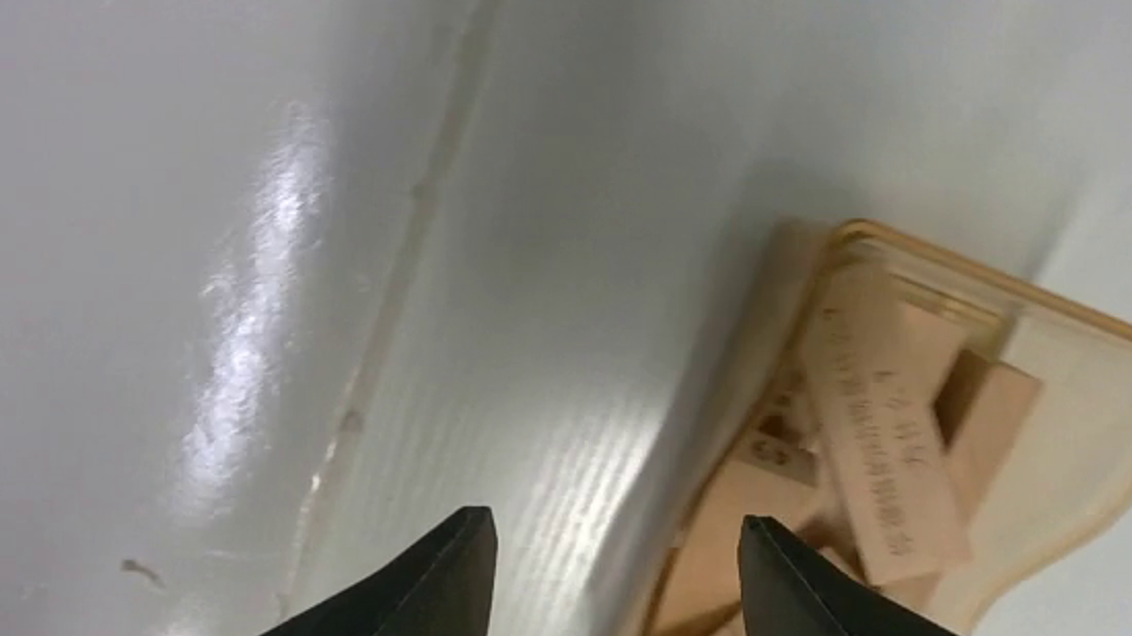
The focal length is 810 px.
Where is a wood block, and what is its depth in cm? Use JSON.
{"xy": [881, 441], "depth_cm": 19.0}
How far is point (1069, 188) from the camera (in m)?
0.204
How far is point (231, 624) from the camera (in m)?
0.233
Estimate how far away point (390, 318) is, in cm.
20.9
